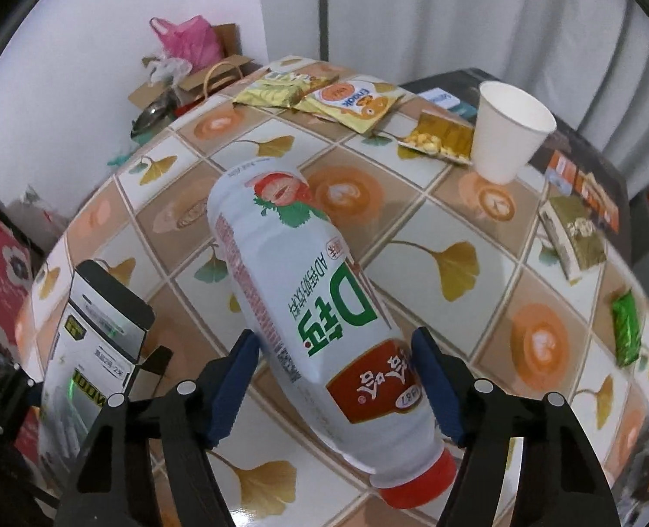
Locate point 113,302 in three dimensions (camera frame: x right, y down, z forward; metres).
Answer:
(-0.126, 0.022, 0.122)

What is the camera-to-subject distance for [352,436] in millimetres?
86

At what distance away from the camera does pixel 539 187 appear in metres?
0.208

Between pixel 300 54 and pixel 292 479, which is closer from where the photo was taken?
pixel 292 479

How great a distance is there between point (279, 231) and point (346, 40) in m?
1.088

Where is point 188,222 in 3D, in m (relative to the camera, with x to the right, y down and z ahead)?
(-0.117, -0.036, 0.206)

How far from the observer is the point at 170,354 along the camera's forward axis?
6.02 inches

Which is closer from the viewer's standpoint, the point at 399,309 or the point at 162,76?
the point at 399,309

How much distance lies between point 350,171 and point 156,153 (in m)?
0.243

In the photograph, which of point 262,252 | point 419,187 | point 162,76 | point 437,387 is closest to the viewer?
point 437,387

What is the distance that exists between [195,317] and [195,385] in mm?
104

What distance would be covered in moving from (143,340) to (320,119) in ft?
0.876

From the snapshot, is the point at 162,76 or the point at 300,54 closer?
the point at 162,76

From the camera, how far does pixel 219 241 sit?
130 mm

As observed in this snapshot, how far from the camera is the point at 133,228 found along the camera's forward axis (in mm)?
210

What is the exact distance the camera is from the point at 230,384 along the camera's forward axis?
8.2 centimetres

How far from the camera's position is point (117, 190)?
239 mm

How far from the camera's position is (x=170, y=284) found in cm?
17.9

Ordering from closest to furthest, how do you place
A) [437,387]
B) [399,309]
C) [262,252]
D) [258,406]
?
[437,387] < [262,252] < [258,406] < [399,309]

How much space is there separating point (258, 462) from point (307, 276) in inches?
4.57

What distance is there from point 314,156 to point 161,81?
95.8cm

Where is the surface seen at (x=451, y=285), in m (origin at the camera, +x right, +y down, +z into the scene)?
(0.087, 0.015, 0.168)

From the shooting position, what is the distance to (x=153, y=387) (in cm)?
14.0
